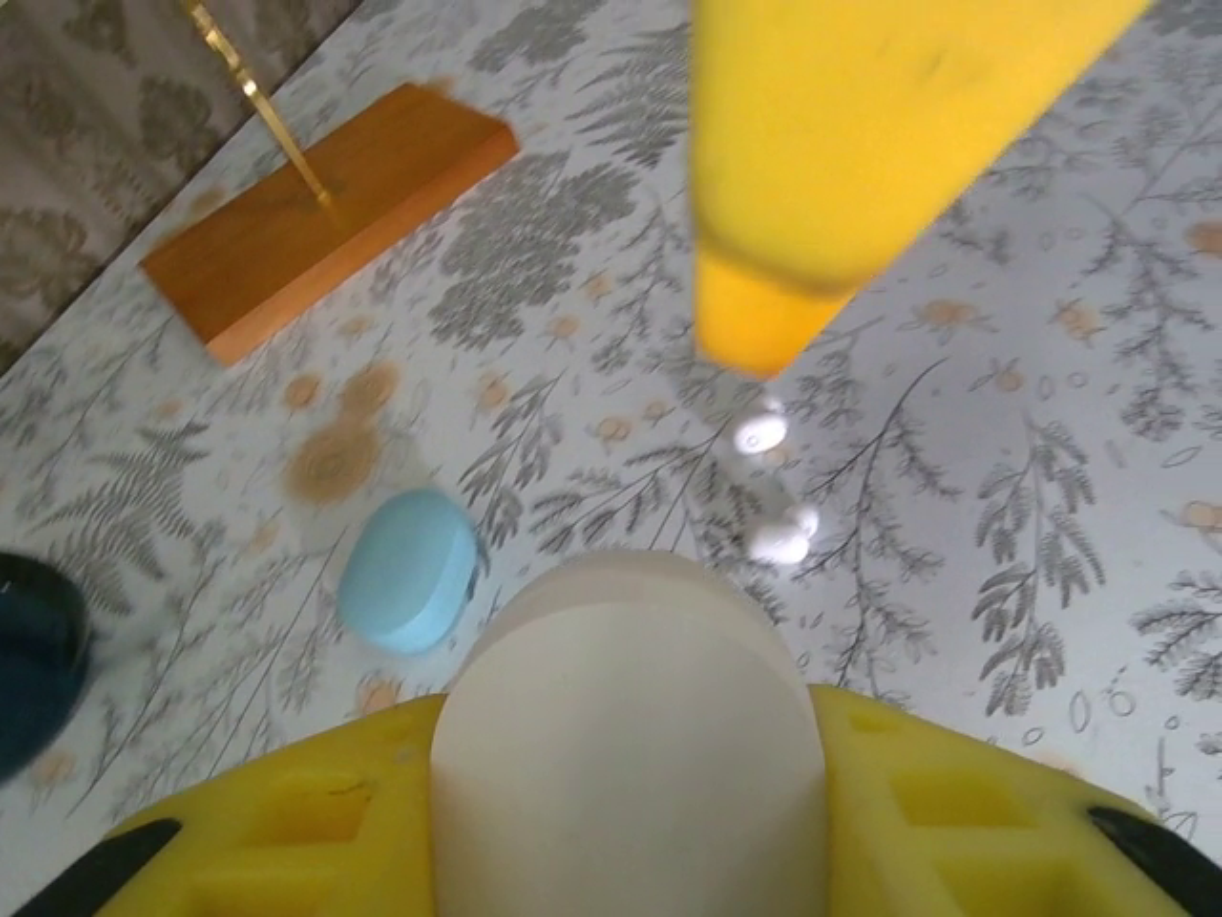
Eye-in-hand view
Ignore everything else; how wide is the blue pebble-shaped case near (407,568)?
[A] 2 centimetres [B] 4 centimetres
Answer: B
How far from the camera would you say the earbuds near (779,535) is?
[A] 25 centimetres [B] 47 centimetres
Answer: A
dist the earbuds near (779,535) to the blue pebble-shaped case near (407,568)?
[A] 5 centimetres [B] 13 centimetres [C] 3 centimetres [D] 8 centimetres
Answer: B
